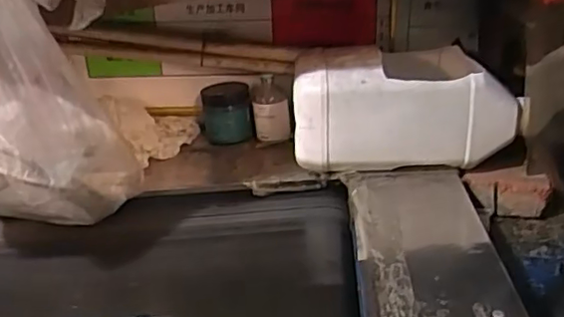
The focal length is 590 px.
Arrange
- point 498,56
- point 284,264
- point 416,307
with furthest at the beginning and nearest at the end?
point 498,56 > point 284,264 > point 416,307

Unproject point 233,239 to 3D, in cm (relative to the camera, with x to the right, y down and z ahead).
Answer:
(-5.4, 9.1, 66.6)

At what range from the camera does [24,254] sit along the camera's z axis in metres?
0.687

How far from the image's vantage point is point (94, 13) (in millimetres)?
569

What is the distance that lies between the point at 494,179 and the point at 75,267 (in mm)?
499

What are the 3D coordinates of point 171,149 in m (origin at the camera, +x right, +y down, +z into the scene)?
(-0.162, -0.014, 0.871)

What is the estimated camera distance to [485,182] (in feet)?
2.363

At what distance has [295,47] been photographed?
87.9 centimetres

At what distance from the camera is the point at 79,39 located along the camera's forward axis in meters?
0.870

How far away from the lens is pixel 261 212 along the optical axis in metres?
0.718

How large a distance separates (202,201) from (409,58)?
14.20 inches

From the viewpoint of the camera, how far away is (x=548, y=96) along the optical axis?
716 millimetres

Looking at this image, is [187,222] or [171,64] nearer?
[187,222]

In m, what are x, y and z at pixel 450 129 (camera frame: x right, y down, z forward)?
(0.202, -0.035, 0.708)

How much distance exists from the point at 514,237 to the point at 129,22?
0.617 metres

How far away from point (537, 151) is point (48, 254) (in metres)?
0.592

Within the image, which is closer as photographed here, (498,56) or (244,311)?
(244,311)

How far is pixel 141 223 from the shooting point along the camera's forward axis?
0.723 m

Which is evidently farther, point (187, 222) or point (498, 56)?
point (498, 56)

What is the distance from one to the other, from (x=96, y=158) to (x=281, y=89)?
0.343 m

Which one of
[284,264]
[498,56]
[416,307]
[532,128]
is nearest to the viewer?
[416,307]

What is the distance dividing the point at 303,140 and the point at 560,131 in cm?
30.8

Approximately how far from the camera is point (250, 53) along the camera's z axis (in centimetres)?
87.9
